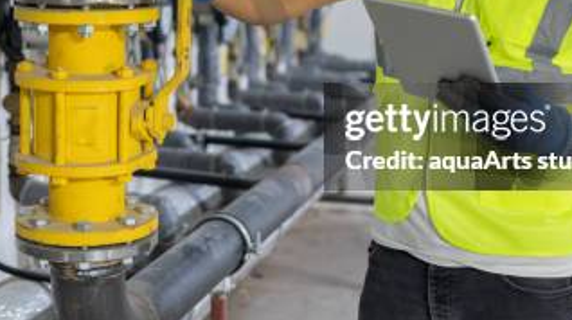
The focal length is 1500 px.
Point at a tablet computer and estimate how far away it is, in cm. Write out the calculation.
Location: (429, 44)
Edge pixels: (367, 11), (495, 72)
Apparent size = √((495 − 367)² + (72 − 11)²) = 142 px
Actual size ≈ 21.5 cm
Depth = focal length × actual size ÷ apparent size = 1500 × 21.5 ÷ 142 = 227.1 cm
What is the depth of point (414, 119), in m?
2.474
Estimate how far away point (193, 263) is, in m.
2.878
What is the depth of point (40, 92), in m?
2.357
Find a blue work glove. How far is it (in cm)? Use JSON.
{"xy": [511, 103], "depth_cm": 221.8}
